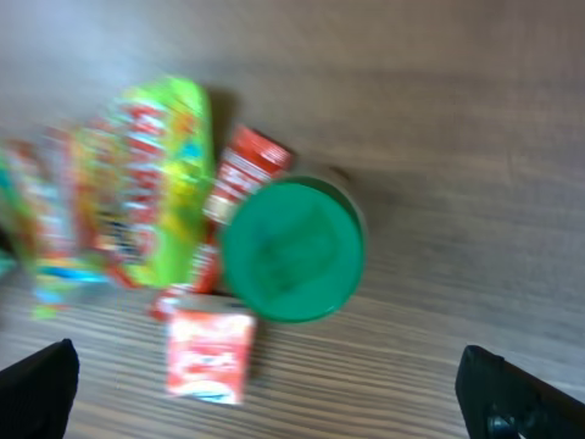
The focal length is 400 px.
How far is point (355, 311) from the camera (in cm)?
26.4
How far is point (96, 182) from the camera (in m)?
0.246
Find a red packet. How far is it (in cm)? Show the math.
Pixel: (212, 322)
Edge pixels: (200, 398), (216, 296)
Size in pixels = sqrt((216 - 200)**2 + (398 - 296)**2) = 103 px
Real size ~ 6.9 cm
Depth = focal length * real size / size in pixels = 400 * 6.9 / 103 = 26.8 cm
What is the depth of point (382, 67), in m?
0.230
